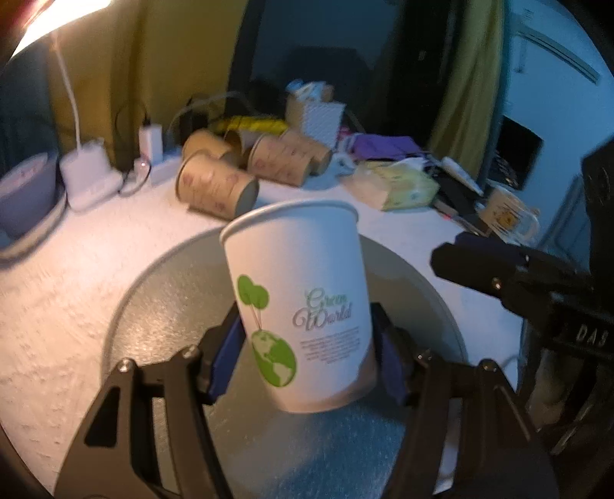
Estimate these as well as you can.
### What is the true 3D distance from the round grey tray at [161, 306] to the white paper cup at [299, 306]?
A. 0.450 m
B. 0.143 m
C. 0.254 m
B

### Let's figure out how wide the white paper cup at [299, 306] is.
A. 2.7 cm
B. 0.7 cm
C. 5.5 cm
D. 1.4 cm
C

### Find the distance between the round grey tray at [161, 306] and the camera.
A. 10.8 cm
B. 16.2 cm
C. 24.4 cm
B

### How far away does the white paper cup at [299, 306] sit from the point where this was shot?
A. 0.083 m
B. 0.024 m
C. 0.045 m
A

